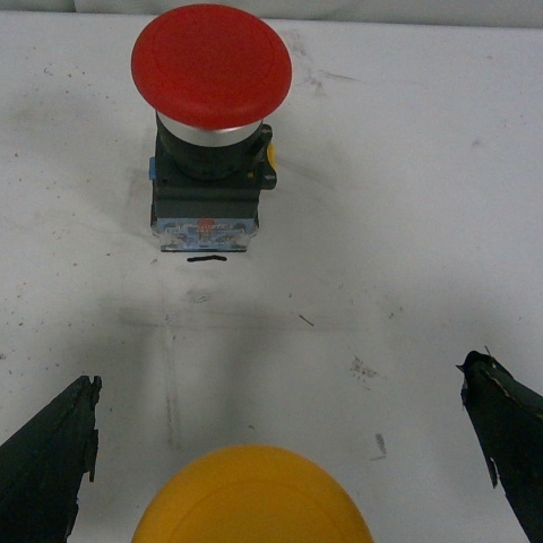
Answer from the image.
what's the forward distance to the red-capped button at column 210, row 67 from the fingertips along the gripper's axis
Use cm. 4.1 cm
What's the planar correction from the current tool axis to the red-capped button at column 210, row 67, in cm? left 1.2 cm and up 6.0 cm
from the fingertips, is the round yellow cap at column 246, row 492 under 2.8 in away yes
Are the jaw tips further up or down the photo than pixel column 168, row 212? down
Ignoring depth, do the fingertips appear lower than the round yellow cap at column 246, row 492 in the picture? no
